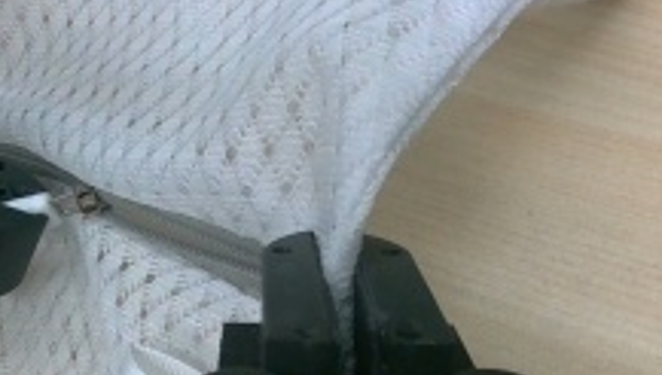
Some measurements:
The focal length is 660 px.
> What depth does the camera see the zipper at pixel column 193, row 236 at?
14.4 cm
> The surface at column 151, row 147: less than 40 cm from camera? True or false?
true
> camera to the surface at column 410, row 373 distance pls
7.6 cm
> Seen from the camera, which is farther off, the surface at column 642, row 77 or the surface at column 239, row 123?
the surface at column 642, row 77
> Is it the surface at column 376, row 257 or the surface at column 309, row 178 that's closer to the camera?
the surface at column 376, row 257
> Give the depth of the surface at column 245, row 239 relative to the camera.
13.8 cm
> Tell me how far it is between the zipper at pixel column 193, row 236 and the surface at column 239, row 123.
2.7 cm
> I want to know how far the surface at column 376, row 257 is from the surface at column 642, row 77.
10.9 cm
